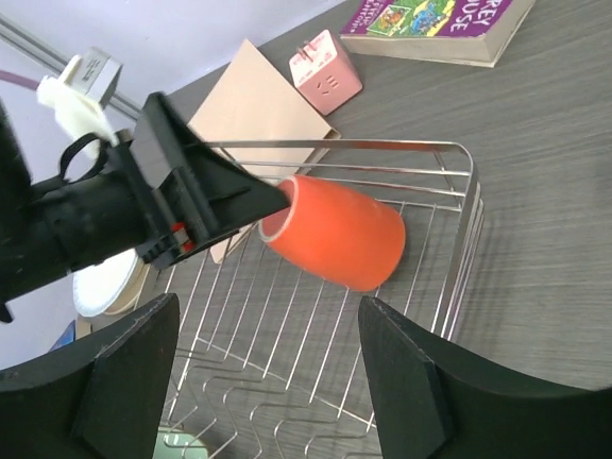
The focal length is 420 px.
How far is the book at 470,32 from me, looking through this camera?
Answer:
about 38.1cm
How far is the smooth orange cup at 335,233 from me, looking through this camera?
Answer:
about 31.7cm
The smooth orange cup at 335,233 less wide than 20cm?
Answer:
yep
